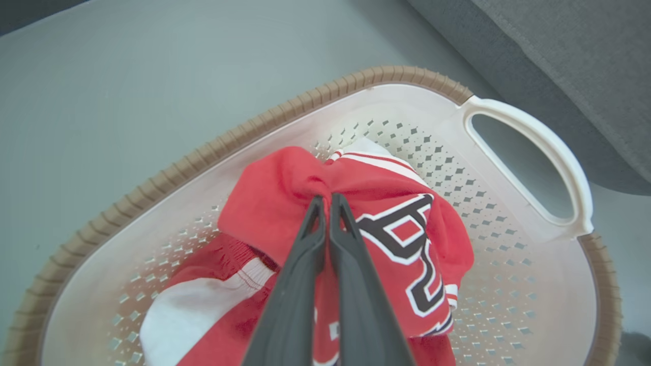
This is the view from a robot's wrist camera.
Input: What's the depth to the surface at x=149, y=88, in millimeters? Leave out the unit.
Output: 291
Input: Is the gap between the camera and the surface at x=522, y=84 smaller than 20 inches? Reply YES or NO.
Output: YES.
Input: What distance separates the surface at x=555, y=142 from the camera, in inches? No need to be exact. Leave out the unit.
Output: 5
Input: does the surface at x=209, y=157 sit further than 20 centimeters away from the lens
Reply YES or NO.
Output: NO.
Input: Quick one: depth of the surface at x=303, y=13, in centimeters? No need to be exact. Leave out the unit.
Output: 36
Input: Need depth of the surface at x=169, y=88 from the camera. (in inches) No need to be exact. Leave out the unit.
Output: 12
